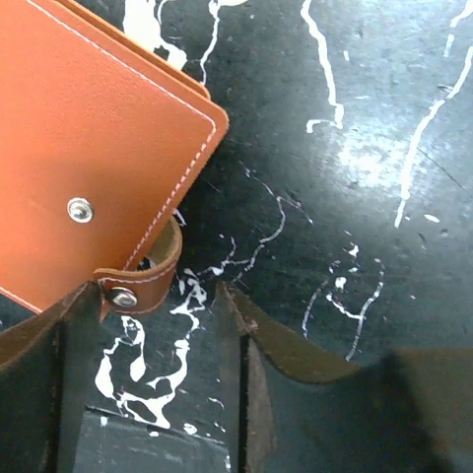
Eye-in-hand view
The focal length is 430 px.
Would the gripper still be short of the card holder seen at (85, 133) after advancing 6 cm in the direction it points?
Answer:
No.
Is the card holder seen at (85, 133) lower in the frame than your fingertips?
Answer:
No.
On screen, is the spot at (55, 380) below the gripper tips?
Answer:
Yes.
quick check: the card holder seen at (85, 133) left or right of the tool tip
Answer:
Left.
